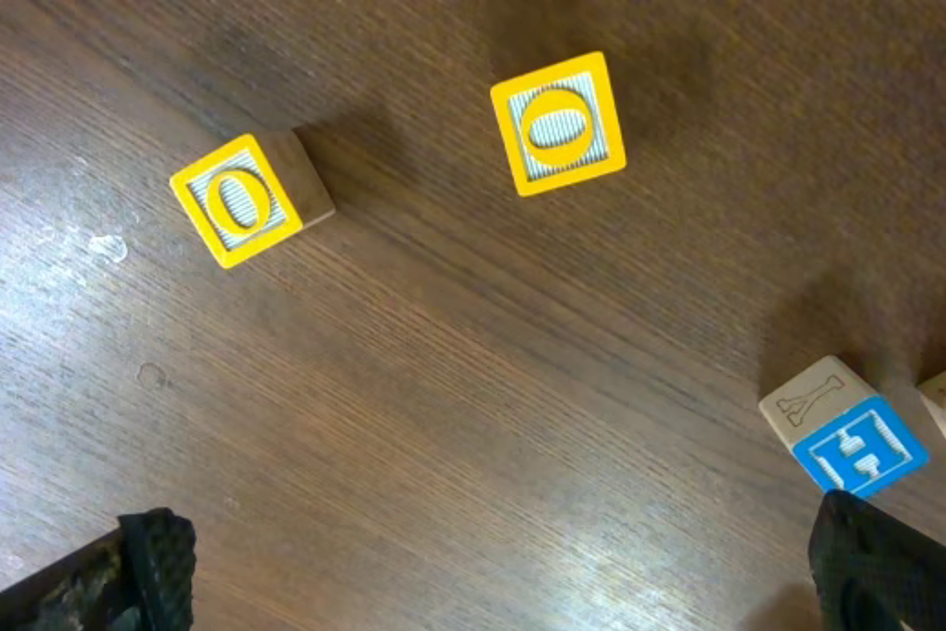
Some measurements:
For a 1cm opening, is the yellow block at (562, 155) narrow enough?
No
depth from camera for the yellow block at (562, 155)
15.8cm
